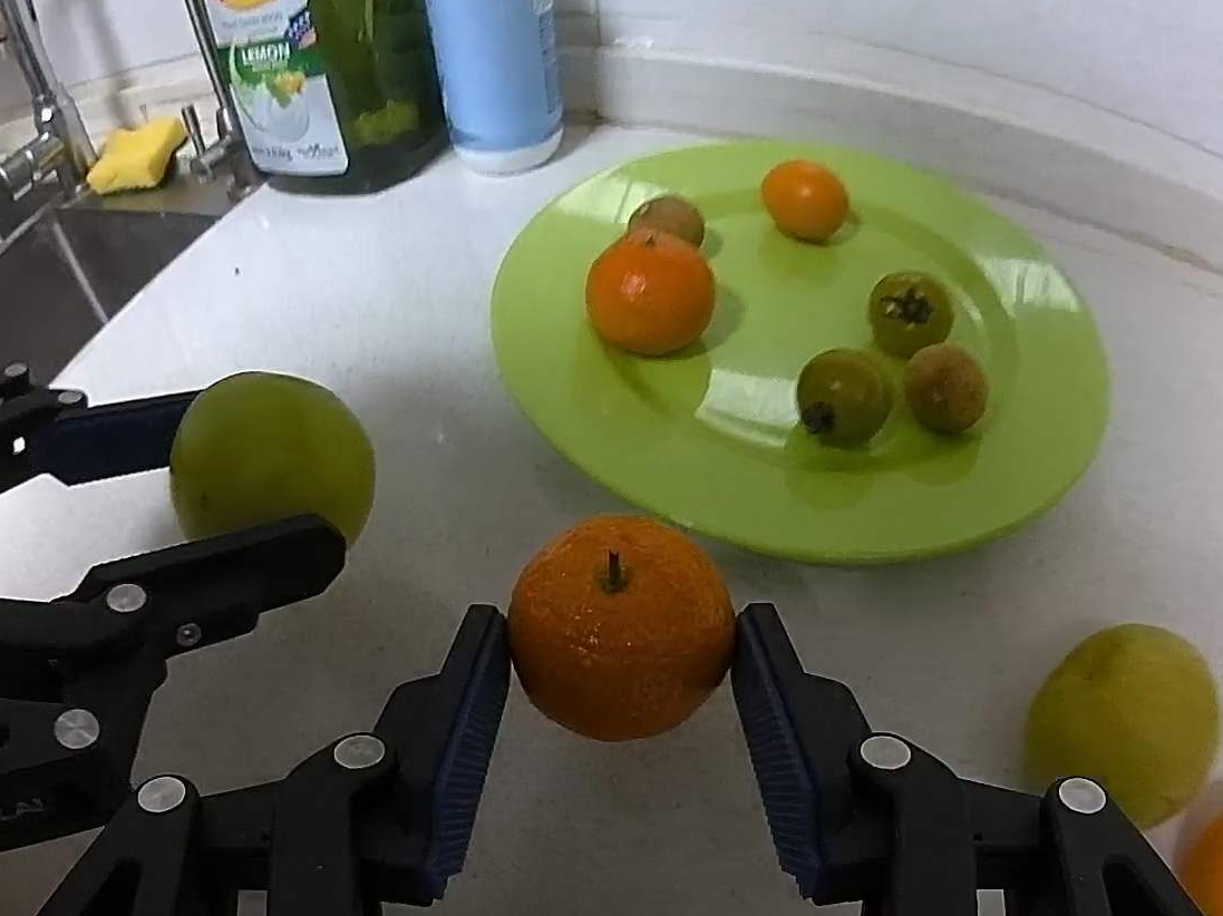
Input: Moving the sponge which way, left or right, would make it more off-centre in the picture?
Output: left
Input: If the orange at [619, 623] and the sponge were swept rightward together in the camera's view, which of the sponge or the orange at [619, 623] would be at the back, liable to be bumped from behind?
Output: the sponge
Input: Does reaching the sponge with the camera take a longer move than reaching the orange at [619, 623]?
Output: yes
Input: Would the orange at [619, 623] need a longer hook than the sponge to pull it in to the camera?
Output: no
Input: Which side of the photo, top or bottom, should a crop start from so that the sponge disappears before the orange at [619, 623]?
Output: top
